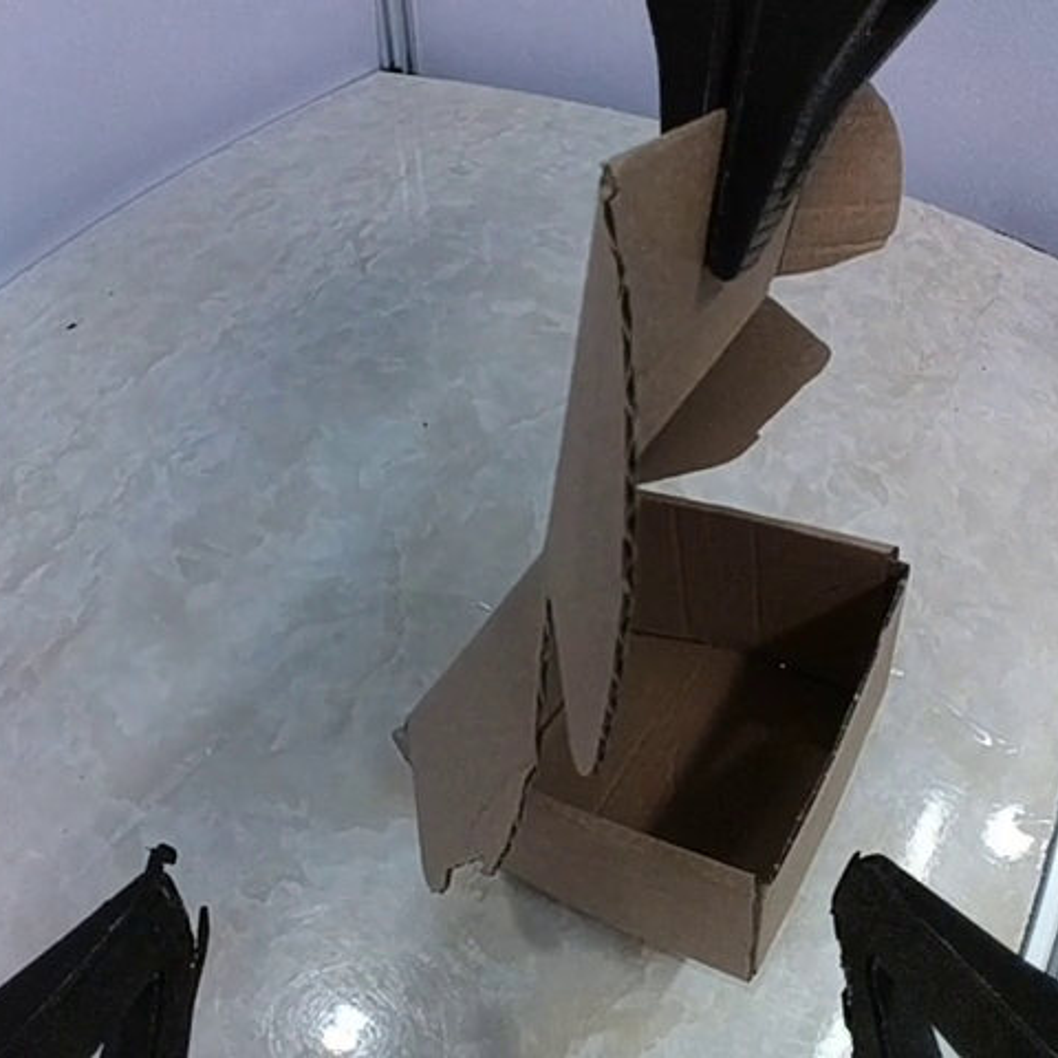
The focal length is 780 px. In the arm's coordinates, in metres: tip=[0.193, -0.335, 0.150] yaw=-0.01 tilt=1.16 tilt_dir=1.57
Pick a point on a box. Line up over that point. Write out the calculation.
Box: at (640, 739)
Where the gripper would land: (527, 1008)
Offset right in the image ≈ 0.040 m
Offset up in the image ≈ 0.086 m
Image right, in the arm's axes = (cos(yaw), sin(yaw)) = (cos(-0.01), sin(-0.01)) = (1.000, -0.010)
Image up, in the arm's axes = (-sin(yaw), cos(yaw)) = (0.010, 1.000)
Move = offset right · image right + offset up · image up = 0.040 · (1.000, -0.010) + 0.086 · (0.010, 1.000) = (0.041, 0.086) m
Goal = tip + move = (0.193, -0.335) + (0.041, 0.086) = (0.234, -0.249) m
Distance to move = √(0.041² + 0.086²) = 0.095 m
Lined up already (within 0.02 m)? 0.095 ≥ 0.02, so no
